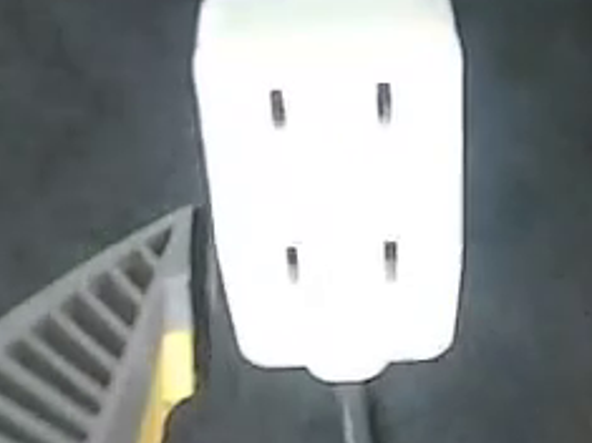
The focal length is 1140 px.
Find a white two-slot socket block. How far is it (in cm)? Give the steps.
Location: (328, 71)
Edge pixels: (209, 183), (463, 167)
Size in the image = √((463 − 209)² + (183 − 167)²) = 255 px
True size ≈ 2.9 cm
Depth = focal length × true size ÷ size in the image = 1140 × 2.9 ÷ 255 = 13.0 cm
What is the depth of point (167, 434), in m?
0.175
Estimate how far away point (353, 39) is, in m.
0.126
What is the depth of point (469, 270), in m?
0.161
